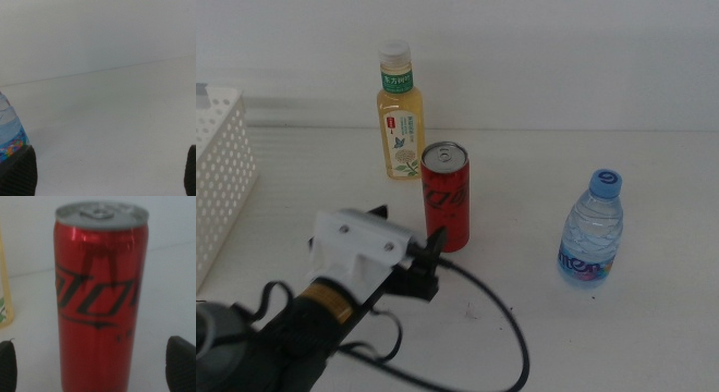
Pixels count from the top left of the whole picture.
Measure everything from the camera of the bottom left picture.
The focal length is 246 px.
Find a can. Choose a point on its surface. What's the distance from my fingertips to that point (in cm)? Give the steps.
Where the fingertips would meet: at (92, 354), depth ≈ 11.9 cm
Can: at (101, 294), depth ≈ 15.0 cm
Forward = object depth − fingertip depth = 15.0 − 11.9 = 3.1 cm
Right of the fingertips ≈ 0.7 cm
Down from the fingertips ≈ -2.9 cm
Straight-line distance = √(forward² + right² + down²) = √(3.1² + 0.7² + (-2.9)²) = 4.3 cm
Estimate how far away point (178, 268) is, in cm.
46.1
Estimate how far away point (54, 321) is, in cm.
30.9
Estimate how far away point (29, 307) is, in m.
0.34
